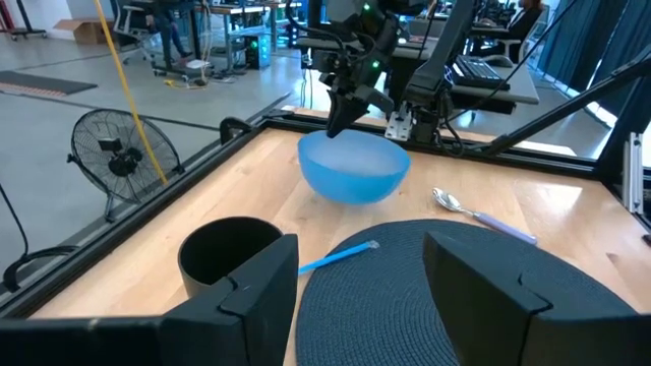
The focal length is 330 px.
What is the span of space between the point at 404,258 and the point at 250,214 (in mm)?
232

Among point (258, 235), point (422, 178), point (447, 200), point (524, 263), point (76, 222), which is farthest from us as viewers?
point (76, 222)

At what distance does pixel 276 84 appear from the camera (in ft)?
14.255

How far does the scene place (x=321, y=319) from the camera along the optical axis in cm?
33.7

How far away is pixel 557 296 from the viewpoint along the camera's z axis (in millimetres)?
64

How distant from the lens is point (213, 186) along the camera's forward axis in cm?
55.4

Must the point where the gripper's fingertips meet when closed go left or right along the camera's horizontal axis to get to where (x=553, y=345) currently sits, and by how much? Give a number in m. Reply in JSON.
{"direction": "right", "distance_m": 0.027}

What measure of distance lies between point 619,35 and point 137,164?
16.581 feet

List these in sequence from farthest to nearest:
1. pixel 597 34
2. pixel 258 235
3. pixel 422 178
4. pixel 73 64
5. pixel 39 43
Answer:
pixel 39 43 → pixel 73 64 → pixel 597 34 → pixel 422 178 → pixel 258 235

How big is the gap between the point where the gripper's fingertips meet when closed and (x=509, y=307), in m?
0.052

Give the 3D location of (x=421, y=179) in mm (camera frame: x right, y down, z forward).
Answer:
(174, -14, 615)

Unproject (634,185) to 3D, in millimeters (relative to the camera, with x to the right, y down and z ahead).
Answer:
(533, -2, 568)

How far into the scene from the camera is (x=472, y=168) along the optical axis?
2.179 ft

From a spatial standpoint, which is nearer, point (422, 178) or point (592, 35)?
point (422, 178)

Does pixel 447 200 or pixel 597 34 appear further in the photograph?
pixel 597 34

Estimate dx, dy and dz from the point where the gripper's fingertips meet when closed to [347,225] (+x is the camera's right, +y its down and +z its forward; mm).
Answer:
(18, 37, 373)

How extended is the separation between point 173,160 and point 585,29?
5.295 m

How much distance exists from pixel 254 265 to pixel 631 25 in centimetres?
519.5

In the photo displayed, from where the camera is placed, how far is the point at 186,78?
4245mm

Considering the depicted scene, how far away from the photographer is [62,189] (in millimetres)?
2026

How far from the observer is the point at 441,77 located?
66.0 cm

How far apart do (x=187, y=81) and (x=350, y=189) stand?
441.1cm

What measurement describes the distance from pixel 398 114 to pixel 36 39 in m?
7.482

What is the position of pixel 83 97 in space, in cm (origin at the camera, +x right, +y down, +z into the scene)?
(-264.2, -97.2, 352.9)

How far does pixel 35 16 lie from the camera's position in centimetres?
545.2

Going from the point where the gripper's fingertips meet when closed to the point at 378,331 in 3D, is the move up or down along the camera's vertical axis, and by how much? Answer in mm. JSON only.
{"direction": "down", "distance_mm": 126}

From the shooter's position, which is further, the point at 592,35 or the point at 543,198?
the point at 592,35
